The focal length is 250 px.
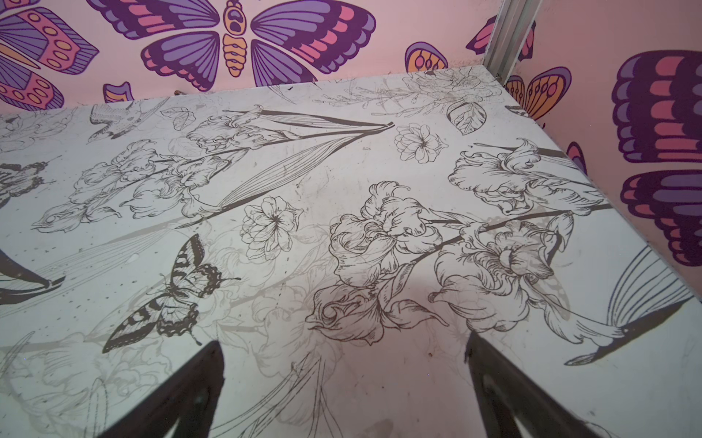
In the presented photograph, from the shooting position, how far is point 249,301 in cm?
18.0

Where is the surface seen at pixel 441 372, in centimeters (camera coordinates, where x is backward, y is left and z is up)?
(-14.8, -5.8, -8.9)

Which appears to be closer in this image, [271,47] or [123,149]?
[123,149]

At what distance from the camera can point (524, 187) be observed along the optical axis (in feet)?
0.751

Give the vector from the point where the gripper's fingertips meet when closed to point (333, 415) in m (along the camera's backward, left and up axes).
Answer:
(-0.045, 0.005, -0.056)

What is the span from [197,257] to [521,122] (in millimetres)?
361

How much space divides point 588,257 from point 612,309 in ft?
0.120

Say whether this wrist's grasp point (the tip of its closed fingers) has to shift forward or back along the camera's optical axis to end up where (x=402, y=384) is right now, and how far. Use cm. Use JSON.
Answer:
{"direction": "forward", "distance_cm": 5.1}

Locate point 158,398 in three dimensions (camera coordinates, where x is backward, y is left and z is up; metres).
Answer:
(-0.067, 0.050, -0.047)

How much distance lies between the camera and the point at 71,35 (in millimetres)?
337

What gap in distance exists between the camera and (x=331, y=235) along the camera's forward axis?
0.688ft

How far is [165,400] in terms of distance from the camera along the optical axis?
6.6cm

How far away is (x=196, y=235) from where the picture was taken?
21.7 centimetres

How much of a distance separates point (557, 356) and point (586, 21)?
1.108 ft

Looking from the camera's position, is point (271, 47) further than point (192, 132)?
Yes

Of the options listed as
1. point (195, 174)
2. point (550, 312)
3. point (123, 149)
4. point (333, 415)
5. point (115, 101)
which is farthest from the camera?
point (115, 101)

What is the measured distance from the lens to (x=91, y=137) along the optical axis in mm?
317

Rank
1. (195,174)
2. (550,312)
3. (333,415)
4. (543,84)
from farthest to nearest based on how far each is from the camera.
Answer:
1. (543,84)
2. (195,174)
3. (550,312)
4. (333,415)

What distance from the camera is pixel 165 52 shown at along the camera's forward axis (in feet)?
1.185

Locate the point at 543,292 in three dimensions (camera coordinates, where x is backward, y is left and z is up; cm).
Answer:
(-17.2, -13.9, -5.2)

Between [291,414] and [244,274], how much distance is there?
3.72 inches

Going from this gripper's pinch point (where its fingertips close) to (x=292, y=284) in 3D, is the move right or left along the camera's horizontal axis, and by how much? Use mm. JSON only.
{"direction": "left", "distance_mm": 38}

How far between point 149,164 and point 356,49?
31.8cm

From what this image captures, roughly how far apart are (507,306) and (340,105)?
276 mm

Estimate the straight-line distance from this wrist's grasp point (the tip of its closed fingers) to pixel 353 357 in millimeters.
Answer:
70

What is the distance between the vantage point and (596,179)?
11.04 inches

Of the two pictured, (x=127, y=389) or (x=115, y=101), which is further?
(x=115, y=101)
